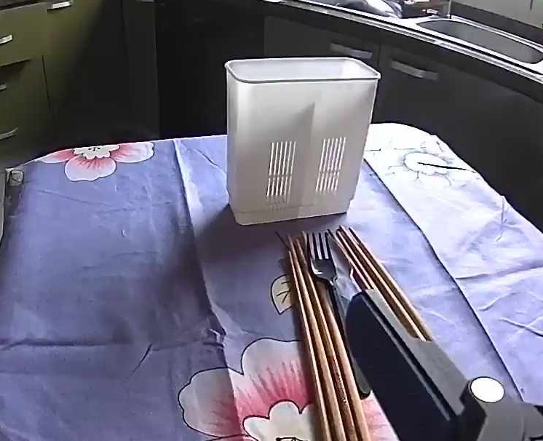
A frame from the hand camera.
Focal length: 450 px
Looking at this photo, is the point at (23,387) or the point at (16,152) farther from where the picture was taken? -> the point at (16,152)
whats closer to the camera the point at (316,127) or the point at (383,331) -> the point at (383,331)
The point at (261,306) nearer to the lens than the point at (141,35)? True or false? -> true
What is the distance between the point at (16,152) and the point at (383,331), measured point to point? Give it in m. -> 2.01 m
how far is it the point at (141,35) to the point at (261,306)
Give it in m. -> 1.67 m
